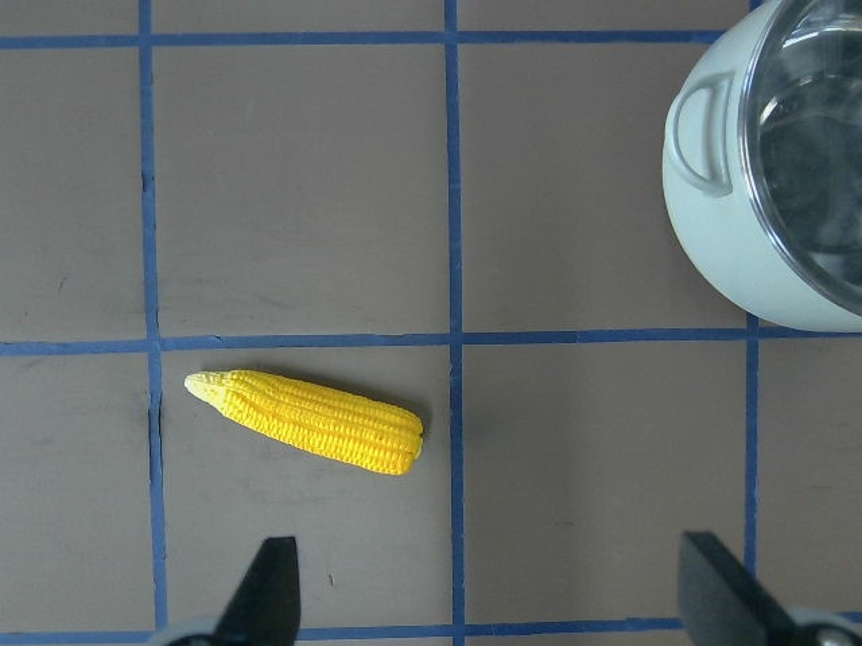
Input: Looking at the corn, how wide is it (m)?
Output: approximately 0.047 metres
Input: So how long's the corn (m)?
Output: approximately 0.184 metres
